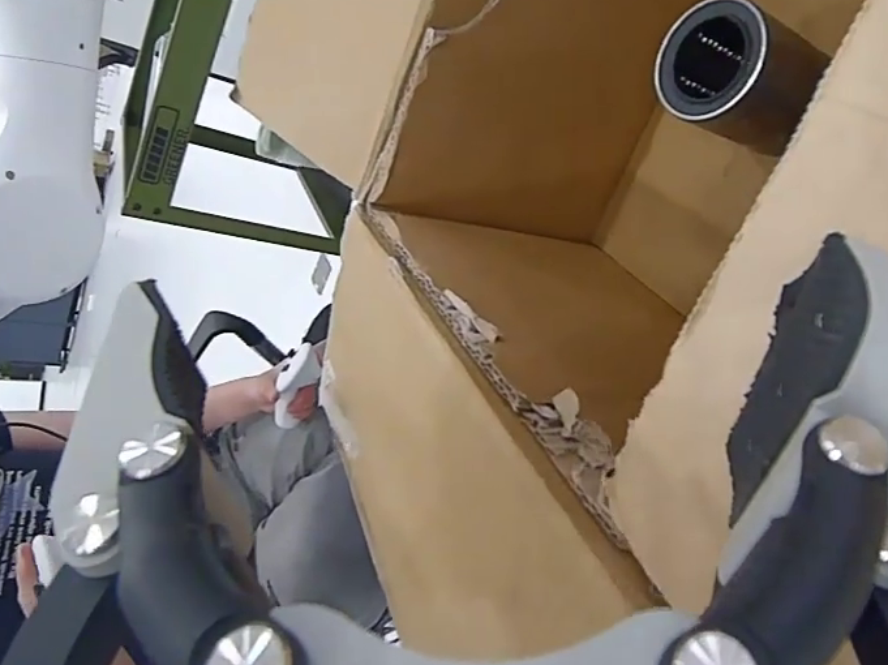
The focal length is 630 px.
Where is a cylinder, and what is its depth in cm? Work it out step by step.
Pixel: (745, 78)
Endpoints: (708, 128), (765, 13)
Apparent span = sqrt((765 - 708)^2 + (128 - 13)^2) = 128 px
True span: about 4.7 cm
Distance from the camera = focal length * true span / apparent span = 630 * 4.7 / 128 = 23.1 cm
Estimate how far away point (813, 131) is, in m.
0.108
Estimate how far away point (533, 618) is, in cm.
17.1
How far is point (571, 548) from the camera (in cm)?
15.9
